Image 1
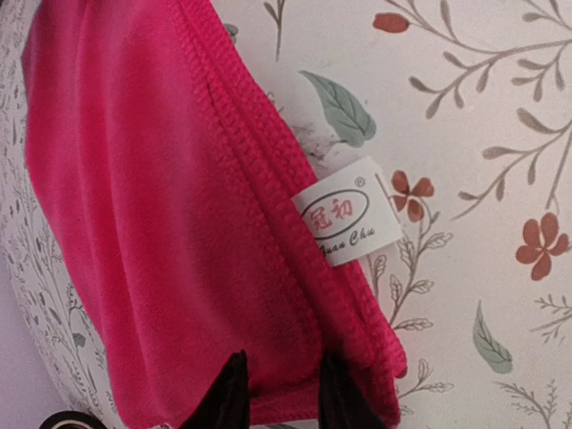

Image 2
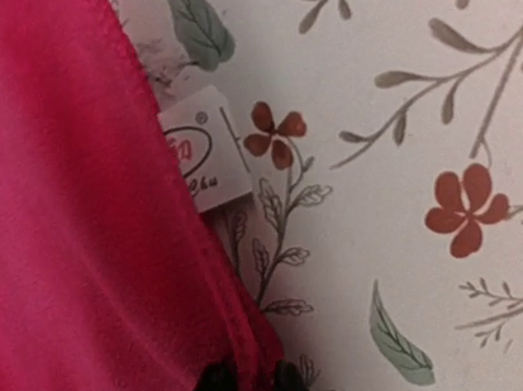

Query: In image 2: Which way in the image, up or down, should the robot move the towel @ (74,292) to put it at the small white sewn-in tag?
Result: Up.
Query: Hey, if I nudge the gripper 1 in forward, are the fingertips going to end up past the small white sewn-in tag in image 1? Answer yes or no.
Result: Yes.
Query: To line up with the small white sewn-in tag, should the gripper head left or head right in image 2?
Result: Left.
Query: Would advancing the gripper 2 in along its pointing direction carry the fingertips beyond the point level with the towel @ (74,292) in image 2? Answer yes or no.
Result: Yes.
